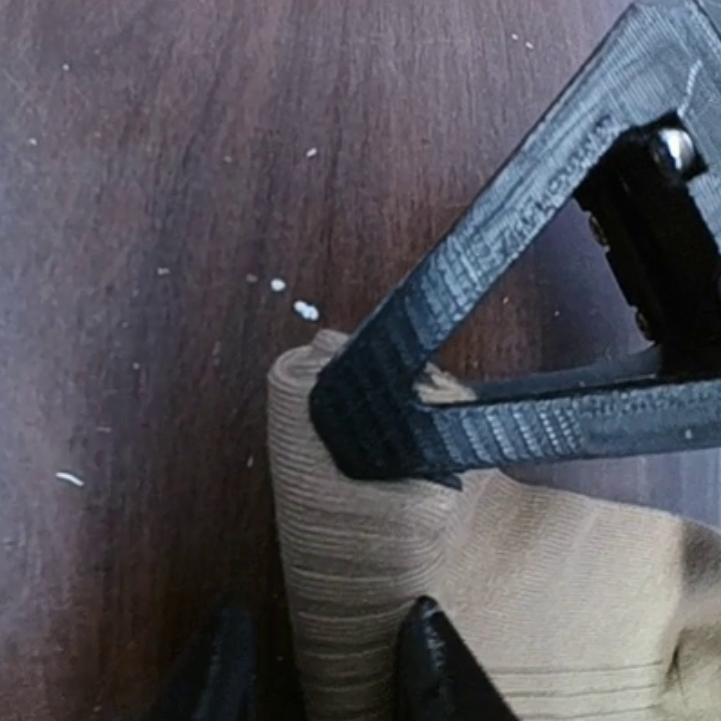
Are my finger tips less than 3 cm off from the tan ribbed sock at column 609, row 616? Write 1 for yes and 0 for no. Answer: 0
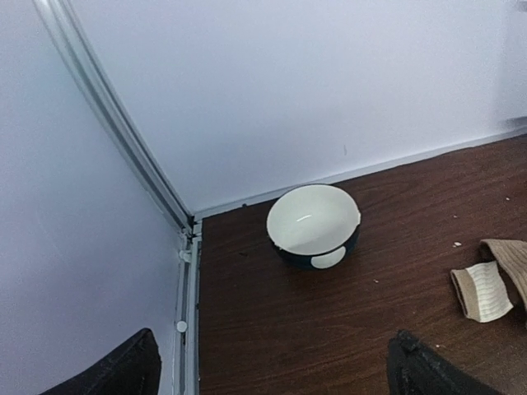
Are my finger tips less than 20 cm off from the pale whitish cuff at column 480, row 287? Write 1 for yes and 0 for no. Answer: 0
